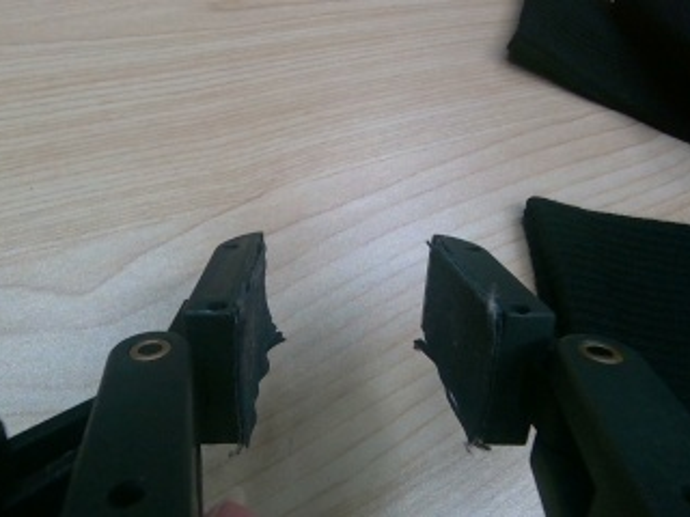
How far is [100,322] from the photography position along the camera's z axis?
117 millimetres

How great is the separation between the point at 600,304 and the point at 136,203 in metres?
0.14

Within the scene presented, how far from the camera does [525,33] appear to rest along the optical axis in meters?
0.20

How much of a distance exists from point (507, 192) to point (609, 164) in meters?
0.05

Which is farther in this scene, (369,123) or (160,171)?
(369,123)

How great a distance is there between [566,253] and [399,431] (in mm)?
79

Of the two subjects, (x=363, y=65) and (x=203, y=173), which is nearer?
(x=203, y=173)

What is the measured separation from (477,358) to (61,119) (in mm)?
145

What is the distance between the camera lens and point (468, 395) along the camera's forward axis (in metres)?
0.08

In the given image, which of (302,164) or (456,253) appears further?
(302,164)

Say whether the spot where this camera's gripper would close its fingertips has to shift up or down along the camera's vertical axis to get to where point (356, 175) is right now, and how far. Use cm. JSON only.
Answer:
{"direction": "up", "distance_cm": 3.0}

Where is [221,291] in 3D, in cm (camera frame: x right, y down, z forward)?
(-2.1, 0.6, 7.9)

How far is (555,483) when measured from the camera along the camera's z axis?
0.07 metres

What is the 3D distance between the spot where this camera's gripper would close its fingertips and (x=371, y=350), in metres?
0.03

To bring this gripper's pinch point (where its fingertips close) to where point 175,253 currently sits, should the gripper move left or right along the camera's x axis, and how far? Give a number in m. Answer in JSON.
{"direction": "left", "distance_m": 0.049}

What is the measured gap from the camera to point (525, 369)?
2.99 inches

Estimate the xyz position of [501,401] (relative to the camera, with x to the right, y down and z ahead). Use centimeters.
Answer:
(2.5, 2.3, 7.8)

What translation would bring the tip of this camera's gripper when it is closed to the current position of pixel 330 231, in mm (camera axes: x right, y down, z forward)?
(-5, -10, 32)

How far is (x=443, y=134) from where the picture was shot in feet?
0.57

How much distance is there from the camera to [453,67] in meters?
0.19

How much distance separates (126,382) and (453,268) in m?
0.06

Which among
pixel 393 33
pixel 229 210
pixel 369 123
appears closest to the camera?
pixel 229 210

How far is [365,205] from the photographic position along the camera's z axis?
15.2 cm

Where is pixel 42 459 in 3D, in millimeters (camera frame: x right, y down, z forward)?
(-42, 28, 60)

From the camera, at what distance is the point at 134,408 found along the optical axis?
58 millimetres

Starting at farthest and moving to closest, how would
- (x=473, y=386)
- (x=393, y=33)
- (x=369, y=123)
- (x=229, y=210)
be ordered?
(x=393, y=33) > (x=369, y=123) > (x=229, y=210) > (x=473, y=386)

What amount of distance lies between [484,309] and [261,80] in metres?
0.13
